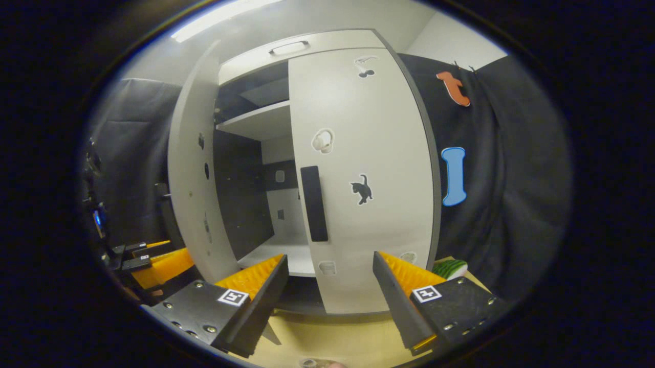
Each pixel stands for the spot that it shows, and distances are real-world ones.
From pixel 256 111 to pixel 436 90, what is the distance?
31.09 inches

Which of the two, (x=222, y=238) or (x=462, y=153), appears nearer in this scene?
(x=222, y=238)

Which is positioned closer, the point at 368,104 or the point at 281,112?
the point at 368,104

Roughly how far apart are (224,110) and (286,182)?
1.226 ft

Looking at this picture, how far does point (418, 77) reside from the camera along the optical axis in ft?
1.69

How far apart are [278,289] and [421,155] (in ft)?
1.00

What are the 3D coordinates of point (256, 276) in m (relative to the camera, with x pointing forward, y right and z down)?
(0.099, -0.055, 0.077)

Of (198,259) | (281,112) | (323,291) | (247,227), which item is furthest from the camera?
(247,227)

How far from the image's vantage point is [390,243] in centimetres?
27.7

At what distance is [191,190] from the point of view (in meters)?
0.25

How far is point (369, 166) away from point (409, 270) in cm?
20.4

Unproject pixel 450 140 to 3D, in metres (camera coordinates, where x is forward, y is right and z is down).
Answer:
(0.549, 0.547, -0.242)

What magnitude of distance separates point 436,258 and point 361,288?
62.6 centimetres

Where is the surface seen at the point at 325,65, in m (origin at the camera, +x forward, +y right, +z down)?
(0.255, -0.004, -0.297)

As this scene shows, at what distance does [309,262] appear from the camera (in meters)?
0.38

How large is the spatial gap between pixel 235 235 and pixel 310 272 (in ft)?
0.79

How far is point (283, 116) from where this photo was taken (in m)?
0.41

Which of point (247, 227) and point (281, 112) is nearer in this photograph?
point (281, 112)

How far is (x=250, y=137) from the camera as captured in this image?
52.4 cm

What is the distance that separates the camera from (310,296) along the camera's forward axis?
444 millimetres

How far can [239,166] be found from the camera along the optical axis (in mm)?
460

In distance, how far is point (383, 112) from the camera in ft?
0.84

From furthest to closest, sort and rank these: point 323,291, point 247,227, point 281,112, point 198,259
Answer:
point 247,227, point 281,112, point 323,291, point 198,259
